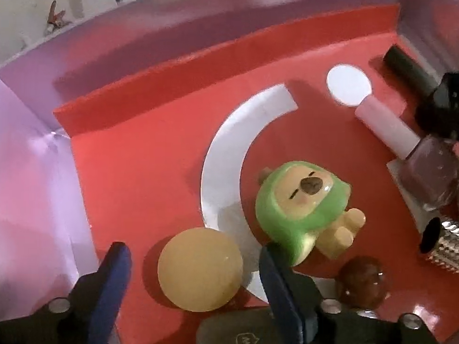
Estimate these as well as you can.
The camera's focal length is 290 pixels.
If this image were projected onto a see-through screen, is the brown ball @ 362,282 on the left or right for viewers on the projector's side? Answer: right
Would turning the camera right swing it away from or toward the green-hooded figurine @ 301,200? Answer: toward
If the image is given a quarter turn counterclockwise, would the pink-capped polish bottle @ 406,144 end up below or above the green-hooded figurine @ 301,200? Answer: above
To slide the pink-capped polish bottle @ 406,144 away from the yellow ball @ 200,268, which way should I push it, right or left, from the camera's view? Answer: right
